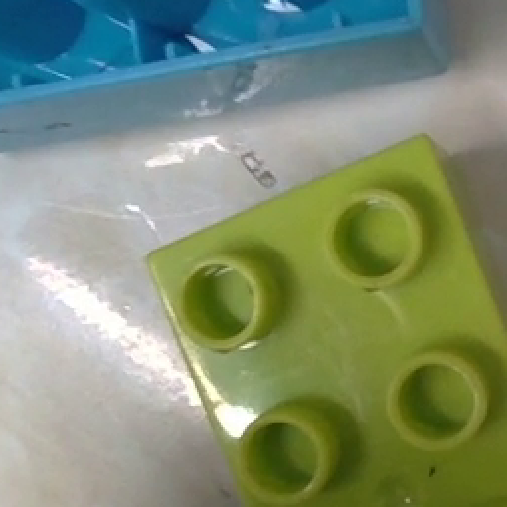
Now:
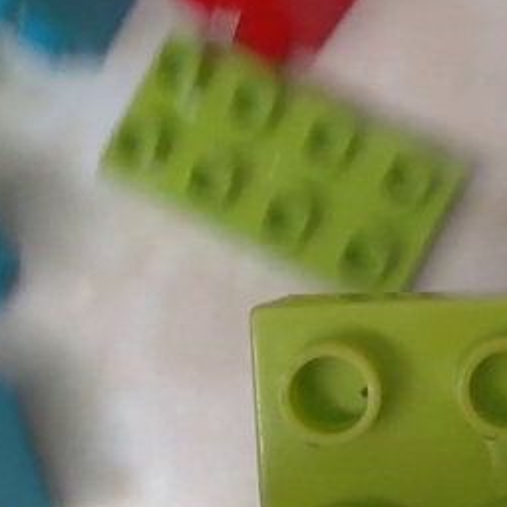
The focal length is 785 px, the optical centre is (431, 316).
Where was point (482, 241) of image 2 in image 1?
out of view
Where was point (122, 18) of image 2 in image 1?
out of view
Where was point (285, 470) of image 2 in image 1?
moved
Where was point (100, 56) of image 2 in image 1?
out of view
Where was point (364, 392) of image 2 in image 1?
moved
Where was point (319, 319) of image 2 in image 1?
moved
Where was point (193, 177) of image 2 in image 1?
out of view
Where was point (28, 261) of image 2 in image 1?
out of view
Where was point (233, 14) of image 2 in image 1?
out of view
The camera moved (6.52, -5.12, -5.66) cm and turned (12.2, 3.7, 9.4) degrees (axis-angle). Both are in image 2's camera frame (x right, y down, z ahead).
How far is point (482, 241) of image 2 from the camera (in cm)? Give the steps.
Same point in image 1: out of view, so can't triangulate
Depth by eye: about 14.9 cm
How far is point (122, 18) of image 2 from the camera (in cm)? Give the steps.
Same point in image 1: out of view, so can't triangulate
Depth by eye: about 16.0 cm
